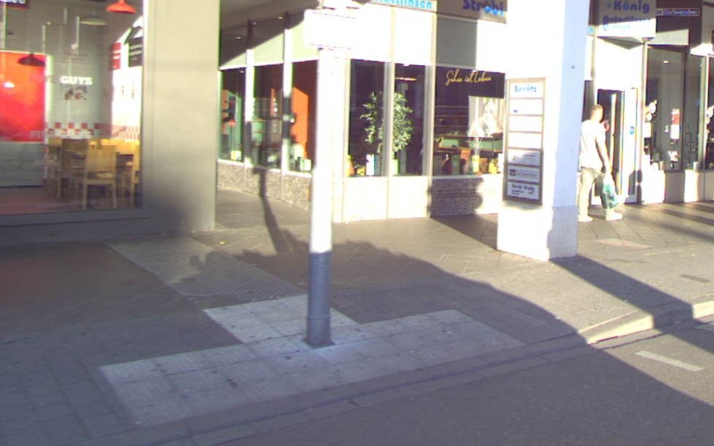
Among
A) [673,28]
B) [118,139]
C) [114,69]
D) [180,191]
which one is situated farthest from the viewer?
[673,28]

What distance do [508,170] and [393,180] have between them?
2.84 m

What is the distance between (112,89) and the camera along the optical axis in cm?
1266

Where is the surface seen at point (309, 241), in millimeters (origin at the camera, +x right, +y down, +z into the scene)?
(-529, 197, 8674)

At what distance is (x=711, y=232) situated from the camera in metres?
9.95

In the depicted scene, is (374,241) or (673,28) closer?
(374,241)

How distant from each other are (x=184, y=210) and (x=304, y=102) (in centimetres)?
430

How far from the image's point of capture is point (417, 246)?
8294 mm

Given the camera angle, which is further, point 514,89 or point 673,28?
point 673,28

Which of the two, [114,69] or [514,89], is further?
[114,69]

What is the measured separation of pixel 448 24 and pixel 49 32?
6741 millimetres

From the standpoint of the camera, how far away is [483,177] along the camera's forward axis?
11.7m

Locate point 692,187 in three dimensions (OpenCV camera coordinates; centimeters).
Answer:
(706, -68, 1466)

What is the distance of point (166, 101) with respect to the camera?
9.01m

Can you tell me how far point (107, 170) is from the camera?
10.2 m

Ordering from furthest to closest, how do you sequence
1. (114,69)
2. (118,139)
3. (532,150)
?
(114,69) → (118,139) → (532,150)

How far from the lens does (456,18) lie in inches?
436

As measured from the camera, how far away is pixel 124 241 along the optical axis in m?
8.52

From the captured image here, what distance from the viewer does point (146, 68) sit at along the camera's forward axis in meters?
8.86

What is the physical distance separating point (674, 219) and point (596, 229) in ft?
6.73

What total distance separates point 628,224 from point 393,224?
11.5 ft

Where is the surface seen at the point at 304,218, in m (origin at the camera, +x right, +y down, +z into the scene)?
(-0.71, -0.07, 10.39)

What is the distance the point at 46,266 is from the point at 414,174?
5.41 m
